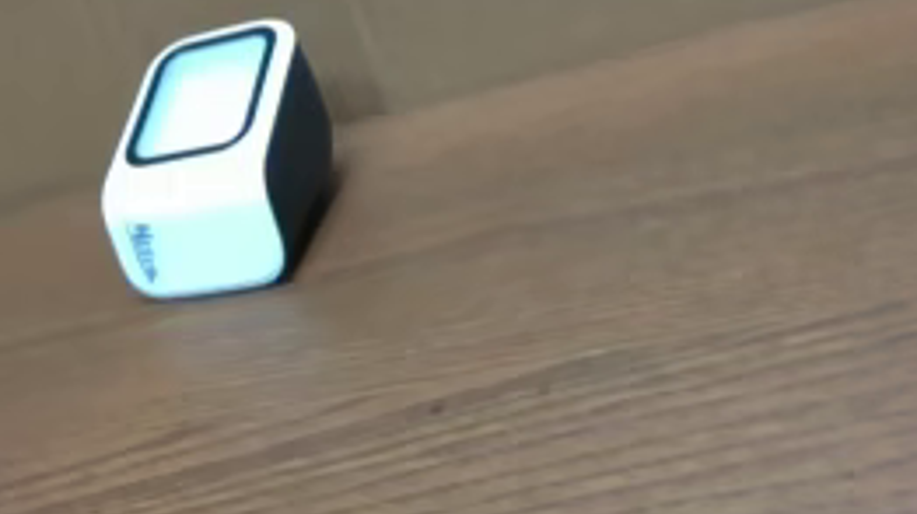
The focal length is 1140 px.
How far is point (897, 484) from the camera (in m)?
0.311
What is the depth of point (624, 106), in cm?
56.9
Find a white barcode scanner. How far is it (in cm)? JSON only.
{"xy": [215, 187], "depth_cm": 51.4}
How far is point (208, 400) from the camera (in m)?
0.467
